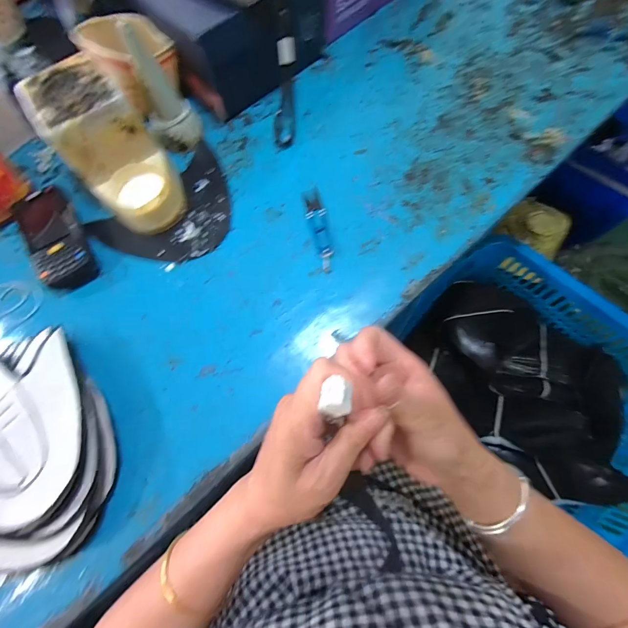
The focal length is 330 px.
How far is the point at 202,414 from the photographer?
354mm

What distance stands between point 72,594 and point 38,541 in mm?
61

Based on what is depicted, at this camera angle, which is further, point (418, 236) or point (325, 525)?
point (418, 236)

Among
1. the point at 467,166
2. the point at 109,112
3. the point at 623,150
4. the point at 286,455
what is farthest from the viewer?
the point at 623,150

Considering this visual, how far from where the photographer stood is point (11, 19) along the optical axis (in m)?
0.588

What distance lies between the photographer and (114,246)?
427 millimetres

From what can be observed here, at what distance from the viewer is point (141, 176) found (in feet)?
1.363

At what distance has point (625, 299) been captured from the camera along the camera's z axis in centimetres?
81.5

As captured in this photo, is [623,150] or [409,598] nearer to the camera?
[409,598]

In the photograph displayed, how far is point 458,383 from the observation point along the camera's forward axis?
691 mm

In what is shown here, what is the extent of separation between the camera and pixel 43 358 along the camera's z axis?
0.339 meters

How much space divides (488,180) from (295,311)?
1.023 ft

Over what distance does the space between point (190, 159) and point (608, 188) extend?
3.373 ft

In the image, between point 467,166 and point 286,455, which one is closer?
point 286,455

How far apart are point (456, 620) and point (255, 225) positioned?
0.411m

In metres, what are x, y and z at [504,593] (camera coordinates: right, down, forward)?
(0.133, 0.195, 0.228)

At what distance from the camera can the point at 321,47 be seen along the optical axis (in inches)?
20.75

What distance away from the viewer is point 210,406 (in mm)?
356

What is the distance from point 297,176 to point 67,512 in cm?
45.2

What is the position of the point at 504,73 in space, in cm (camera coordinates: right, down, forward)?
(29.2, -37.0, 50.1)

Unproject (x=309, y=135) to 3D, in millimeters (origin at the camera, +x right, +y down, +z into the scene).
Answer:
(-7, -261, 477)

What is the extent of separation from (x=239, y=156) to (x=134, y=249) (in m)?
0.198

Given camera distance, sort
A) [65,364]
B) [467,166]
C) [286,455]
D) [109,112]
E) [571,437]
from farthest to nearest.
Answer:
[571,437]
[467,166]
[109,112]
[65,364]
[286,455]
